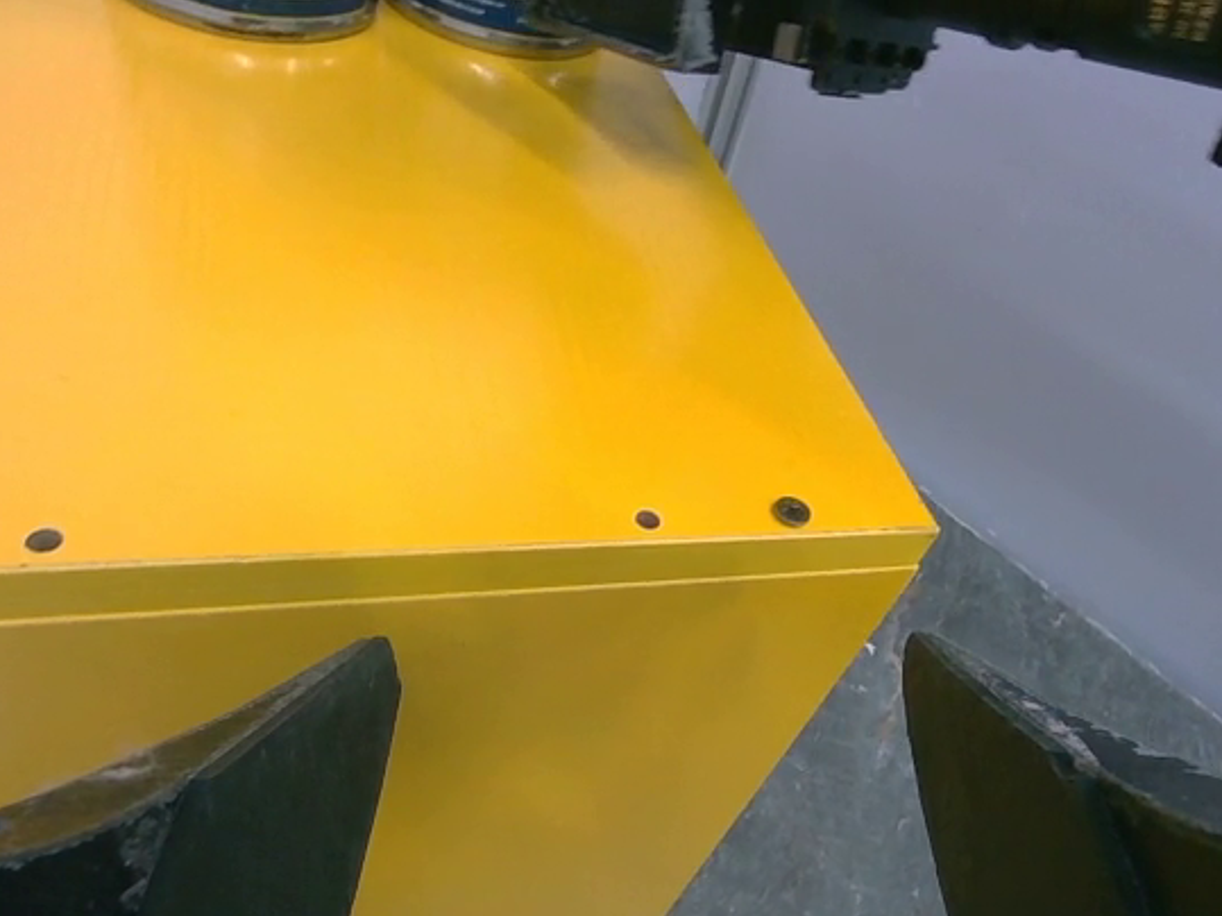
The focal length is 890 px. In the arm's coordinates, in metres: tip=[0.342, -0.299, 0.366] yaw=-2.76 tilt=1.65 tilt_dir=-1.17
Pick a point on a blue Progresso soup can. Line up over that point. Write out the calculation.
Blue Progresso soup can: pixel (488, 28)
Going straight down, the gripper lands at: (640, 664)
Gap right in the picture ≈ -0.061 m
Gap up in the picture ≈ 0.243 m
Picture right, in the arm's axes = (cos(yaw), sin(yaw)) = (cos(-2.76), sin(-2.76)) = (-0.928, -0.372)
Picture up, in the arm's axes = (-sin(yaw), cos(yaw)) = (0.372, -0.928)
Move = gap right × picture right + gap up × picture up = -0.061 × (-0.928, -0.372) + 0.243 × (0.372, -0.928) = (0.147, -0.203) m
Target = tip + move = (0.342, -0.299) + (0.147, -0.203) = (0.489, -0.502) m
Length of the move = √(0.147² + (-0.203)²) = 0.251 m
Lined up already (within 0.02 m)? 0.251 ≥ 0.02, so no
